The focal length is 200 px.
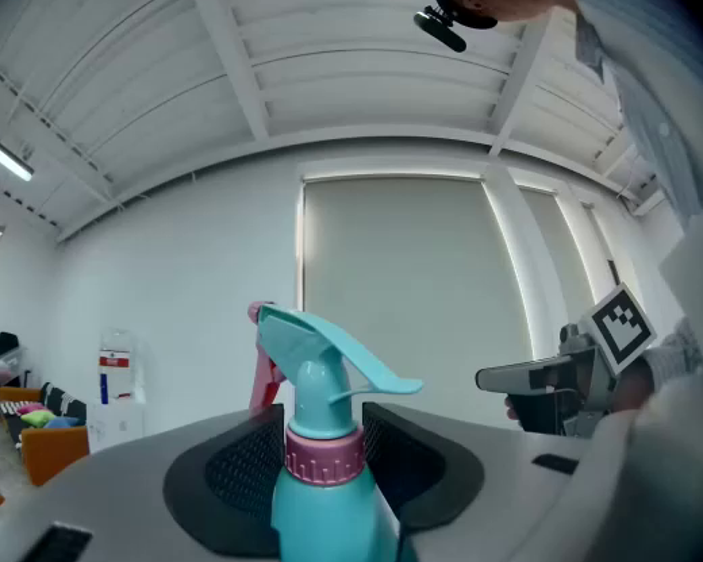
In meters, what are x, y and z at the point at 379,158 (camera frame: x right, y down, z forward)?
(0.228, -0.942, 1.477)

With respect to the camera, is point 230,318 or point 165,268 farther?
point 165,268

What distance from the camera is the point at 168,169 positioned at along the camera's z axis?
1284mm

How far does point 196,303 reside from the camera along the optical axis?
102.9 centimetres

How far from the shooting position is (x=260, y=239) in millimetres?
1198

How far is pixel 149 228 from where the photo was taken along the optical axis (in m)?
1.279

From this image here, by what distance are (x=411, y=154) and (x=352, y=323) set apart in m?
1.379

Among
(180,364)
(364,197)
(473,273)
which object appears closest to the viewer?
(180,364)

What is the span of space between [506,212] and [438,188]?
1.918 feet

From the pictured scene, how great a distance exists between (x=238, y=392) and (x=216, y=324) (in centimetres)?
40.1

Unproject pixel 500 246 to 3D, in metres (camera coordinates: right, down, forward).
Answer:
(1.140, -0.279, 1.410)

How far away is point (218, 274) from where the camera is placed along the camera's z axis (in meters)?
1.103

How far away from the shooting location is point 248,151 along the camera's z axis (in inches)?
53.51

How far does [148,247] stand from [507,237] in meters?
2.886

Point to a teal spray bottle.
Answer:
(326,522)

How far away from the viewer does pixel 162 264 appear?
113.8 centimetres

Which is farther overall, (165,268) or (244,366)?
(165,268)

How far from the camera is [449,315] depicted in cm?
120.9
